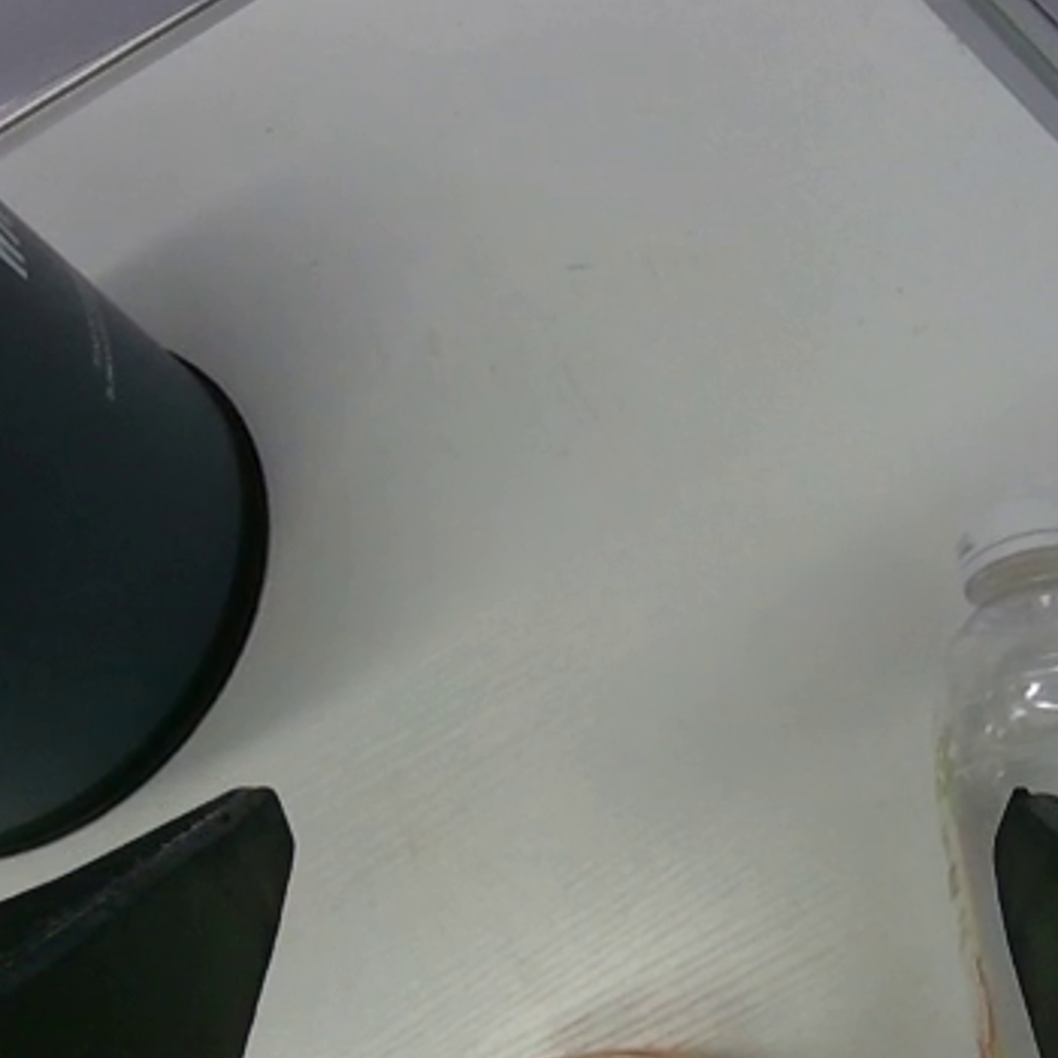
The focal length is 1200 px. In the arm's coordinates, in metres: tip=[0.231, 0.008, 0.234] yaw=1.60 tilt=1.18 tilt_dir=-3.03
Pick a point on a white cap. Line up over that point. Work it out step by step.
White cap: at (1038, 521)
Where the gripper would land: (801, 954)
Gap right in the picture ≈ 0.078 m
Gap up in the picture ≈ 0.117 m
Picture right, in the arm's axes = (cos(yaw), sin(yaw)) = (cos(1.60), sin(1.60)) = (-0.029, 1.000)
Picture up, in the arm's axes = (-sin(yaw), cos(yaw)) = (-1.000, -0.029)
Move = gap right × picture right + gap up × picture up = 0.078 × (-0.029, 1.000) + 0.117 × (-1.000, -0.029) = (-0.119, 0.075) m
Target = tip + move = (0.231, 0.008) + (-0.119, 0.075) = (0.112, 0.083) m
Length of the move = √((-0.119)² + 0.075²) = 0.141 m
Lined up to begin with (within 0.02 m)? 0.141 ≥ 0.02, so no
